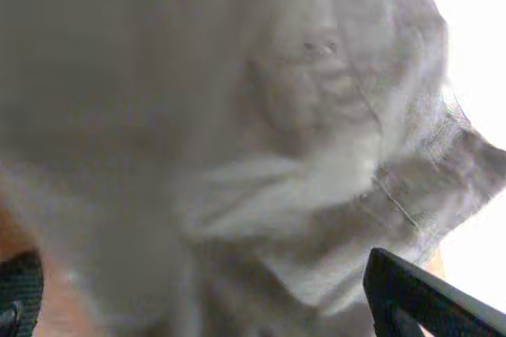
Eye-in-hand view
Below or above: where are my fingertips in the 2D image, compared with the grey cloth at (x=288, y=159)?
Below
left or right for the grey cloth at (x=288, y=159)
Right
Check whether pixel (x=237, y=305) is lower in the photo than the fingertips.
Yes
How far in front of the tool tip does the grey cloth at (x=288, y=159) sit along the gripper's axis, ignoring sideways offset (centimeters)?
6.4 centimeters
